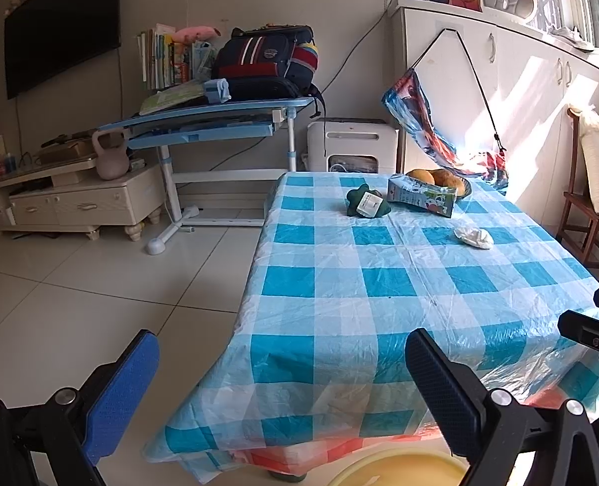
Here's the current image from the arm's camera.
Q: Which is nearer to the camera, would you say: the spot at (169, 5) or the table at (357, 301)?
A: The table at (357, 301).
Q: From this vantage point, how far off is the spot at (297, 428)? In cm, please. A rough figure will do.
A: About 30 cm.
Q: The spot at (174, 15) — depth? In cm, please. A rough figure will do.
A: About 112 cm.
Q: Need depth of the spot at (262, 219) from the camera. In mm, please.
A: About 1449 mm.
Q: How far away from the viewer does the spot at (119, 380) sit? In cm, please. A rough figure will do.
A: About 7 cm.
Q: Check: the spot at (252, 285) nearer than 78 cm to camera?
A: Yes.
